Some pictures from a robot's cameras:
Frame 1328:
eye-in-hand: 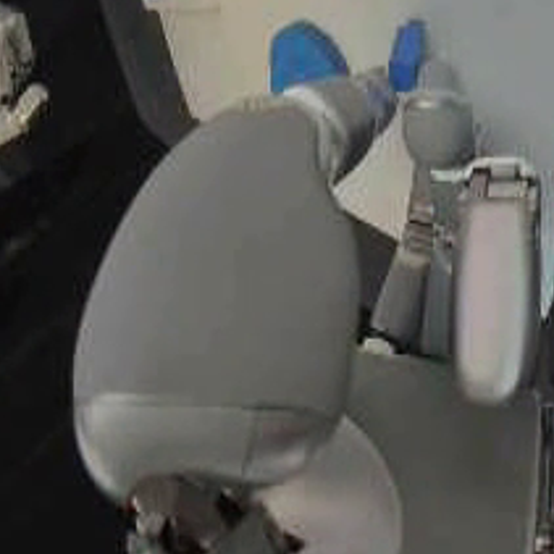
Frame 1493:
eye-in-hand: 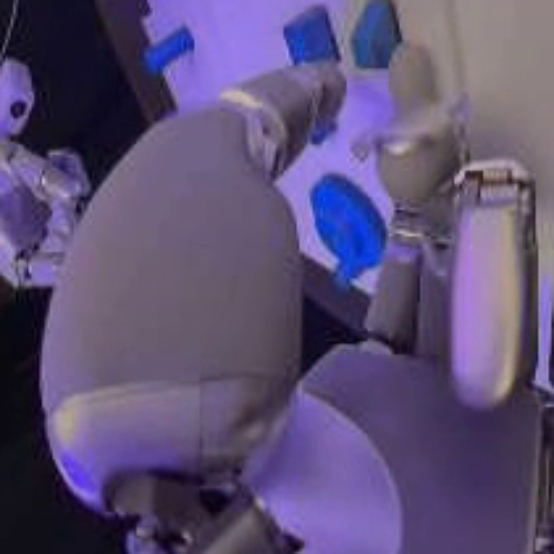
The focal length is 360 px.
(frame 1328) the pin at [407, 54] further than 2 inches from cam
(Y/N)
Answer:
Y
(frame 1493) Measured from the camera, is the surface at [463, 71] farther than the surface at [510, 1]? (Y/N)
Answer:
Y
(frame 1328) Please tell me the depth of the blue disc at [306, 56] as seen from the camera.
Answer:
6.3 inches
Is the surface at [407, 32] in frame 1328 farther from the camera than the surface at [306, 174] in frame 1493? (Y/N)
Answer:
N
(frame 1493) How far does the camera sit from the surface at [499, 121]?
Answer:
4.2 inches
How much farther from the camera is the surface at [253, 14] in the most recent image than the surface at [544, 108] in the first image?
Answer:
3.3 inches
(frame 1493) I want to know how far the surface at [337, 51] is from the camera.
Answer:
5.4 inches
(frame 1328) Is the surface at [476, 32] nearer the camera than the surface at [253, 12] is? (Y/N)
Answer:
Y
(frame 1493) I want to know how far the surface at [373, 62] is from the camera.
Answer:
4.2 inches
